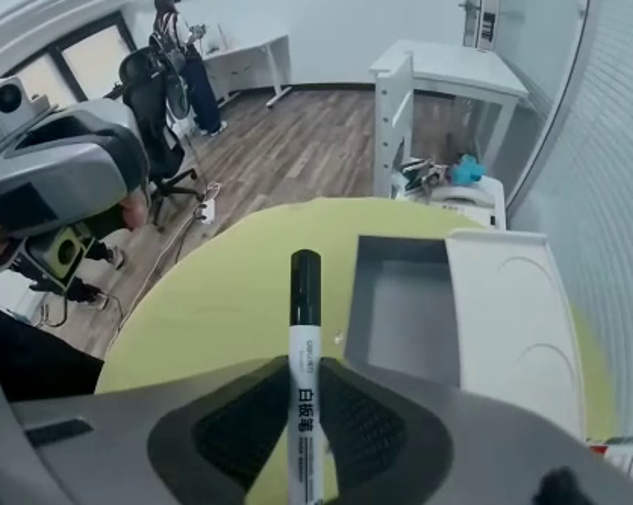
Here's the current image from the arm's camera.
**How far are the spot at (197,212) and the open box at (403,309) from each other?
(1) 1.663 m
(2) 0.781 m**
(1)

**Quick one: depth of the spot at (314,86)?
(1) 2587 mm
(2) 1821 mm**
(1)

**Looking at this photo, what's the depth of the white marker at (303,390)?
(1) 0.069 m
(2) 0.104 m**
(2)

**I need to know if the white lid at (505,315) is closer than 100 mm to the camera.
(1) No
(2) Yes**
(1)

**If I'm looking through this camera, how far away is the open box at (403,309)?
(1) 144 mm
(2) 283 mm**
(2)

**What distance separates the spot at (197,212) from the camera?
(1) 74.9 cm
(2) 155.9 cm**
(2)

